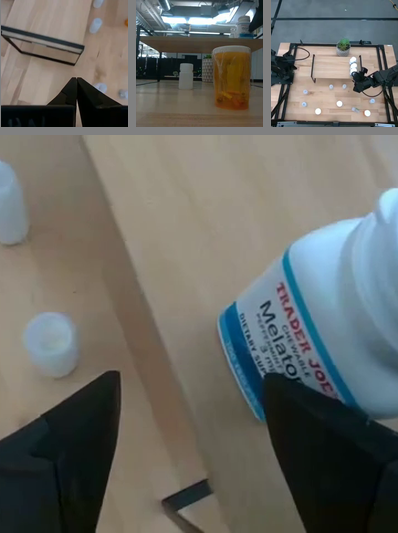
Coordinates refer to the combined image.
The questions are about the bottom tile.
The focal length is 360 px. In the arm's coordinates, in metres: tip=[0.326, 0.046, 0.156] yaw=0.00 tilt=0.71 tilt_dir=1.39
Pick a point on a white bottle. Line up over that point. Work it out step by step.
White bottle: pixel (382, 312)
Where the gripper would land: (178, 406)
Gap right in the image ≈ 0.032 m
Gap up in the image ≈ 0.012 m
Image right, in the arm's axes = (cos(yaw), sin(yaw)) = (cos(0.00), sin(0.00)) = (1.000, 0.000)
Image up, in the arm's axes = (-sin(yaw), cos(yaw)) = (0.000, 1.000)
Move = gap right × image right + gap up × image up = 0.032 × (1.000, 0.000) + 0.012 × (0.000, 1.000) = (0.032, 0.012) m
Target = tip + move = (0.326, 0.046) + (0.032, 0.012) = (0.358, 0.058) m
Length of the move = √(0.032² + 0.012²) = 0.034 m
Lined up before the move (within 0.02 m)? 0.034 ≥ 0.02, so no
